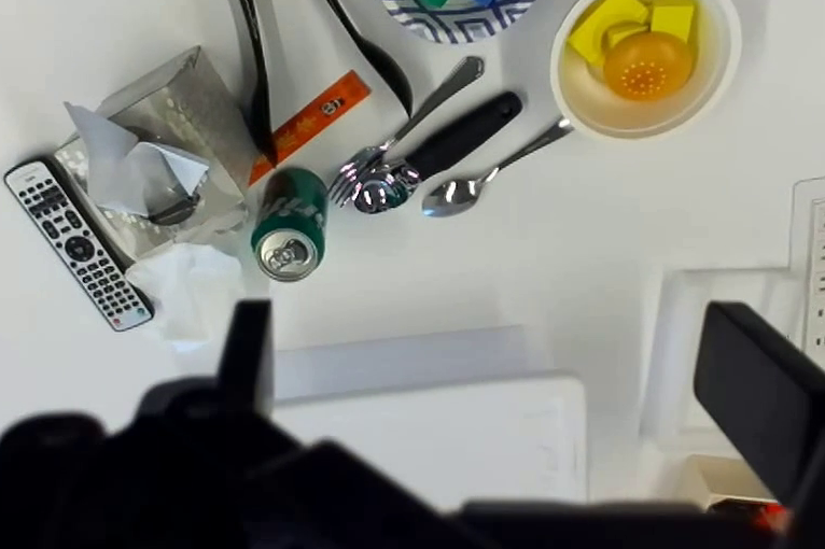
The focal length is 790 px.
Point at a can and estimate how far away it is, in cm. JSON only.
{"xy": [289, 234], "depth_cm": 67.6}
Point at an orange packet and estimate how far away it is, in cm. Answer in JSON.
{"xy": [346, 94], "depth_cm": 74.1}
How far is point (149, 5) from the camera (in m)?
0.709
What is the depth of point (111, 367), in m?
0.916
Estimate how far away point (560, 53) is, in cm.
66.9
